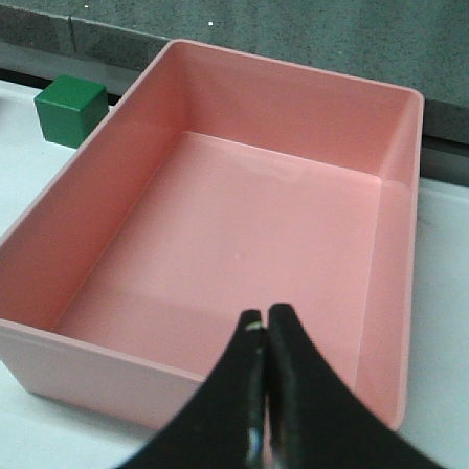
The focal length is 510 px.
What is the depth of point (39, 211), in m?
0.330
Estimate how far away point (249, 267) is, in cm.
43.2
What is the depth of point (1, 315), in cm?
31.3
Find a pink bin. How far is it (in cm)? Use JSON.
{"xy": [244, 181], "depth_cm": 50.7}
